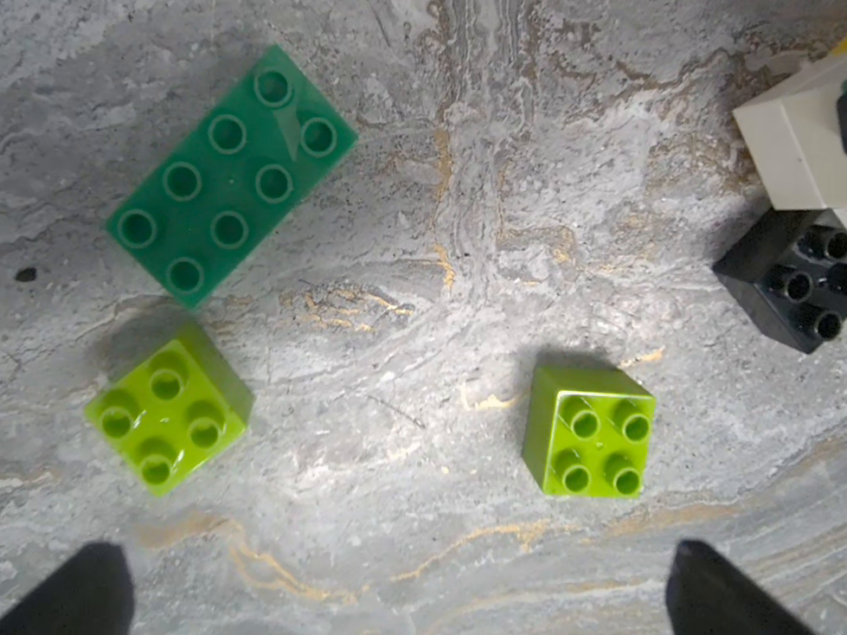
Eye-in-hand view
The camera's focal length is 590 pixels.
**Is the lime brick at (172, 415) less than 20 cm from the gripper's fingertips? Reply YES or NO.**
YES

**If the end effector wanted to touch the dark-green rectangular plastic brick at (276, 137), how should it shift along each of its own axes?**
left 3.1 cm; up 4.6 cm; forward 8.2 cm

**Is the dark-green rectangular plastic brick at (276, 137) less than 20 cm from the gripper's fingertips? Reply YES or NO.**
YES

